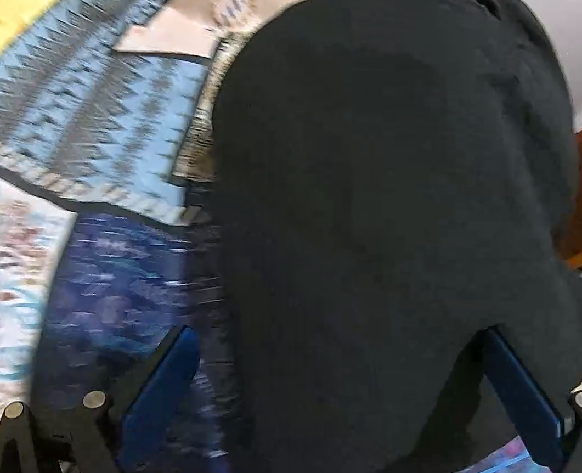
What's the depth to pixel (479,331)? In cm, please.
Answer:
Looks like 9.8 cm.
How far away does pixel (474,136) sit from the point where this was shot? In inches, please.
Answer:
Approximately 4.3 in.
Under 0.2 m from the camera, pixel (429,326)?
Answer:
yes
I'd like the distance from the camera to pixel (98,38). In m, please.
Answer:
It's roughly 0.223 m from the lens.
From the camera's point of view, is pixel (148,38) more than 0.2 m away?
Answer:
yes
